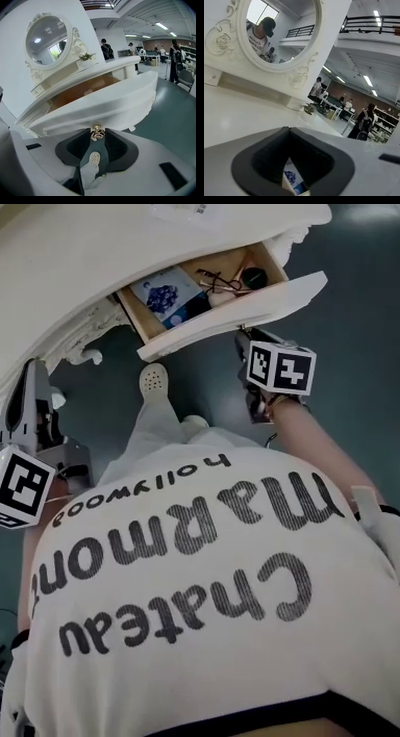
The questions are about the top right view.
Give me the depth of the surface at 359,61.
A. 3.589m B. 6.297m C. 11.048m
A.

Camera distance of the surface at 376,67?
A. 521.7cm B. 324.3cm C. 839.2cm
B.

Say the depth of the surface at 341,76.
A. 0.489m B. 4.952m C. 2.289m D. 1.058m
B.

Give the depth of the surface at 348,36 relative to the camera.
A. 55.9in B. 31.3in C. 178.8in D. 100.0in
D.

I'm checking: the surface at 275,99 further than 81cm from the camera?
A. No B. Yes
A.

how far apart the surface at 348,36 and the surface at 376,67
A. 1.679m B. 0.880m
A.

